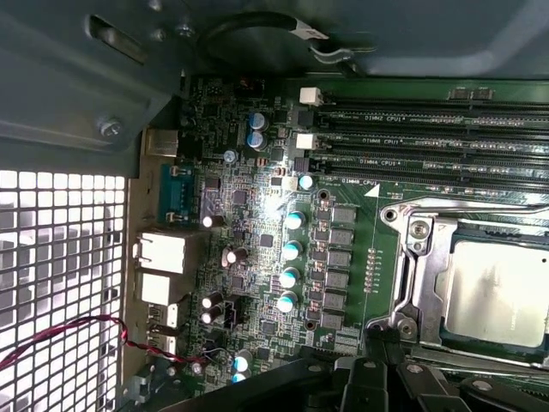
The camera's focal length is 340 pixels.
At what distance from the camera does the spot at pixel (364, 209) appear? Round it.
About 16 centimeters.
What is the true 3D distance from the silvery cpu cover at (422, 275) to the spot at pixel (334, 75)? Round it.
About 10 centimeters.
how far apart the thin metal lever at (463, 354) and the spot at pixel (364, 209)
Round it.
About 8 centimeters.
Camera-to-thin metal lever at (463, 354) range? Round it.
About 15 centimeters.
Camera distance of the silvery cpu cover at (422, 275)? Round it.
About 15 centimeters.
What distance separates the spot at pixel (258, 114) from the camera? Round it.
About 16 centimeters.
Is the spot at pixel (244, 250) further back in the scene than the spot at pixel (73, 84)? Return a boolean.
True
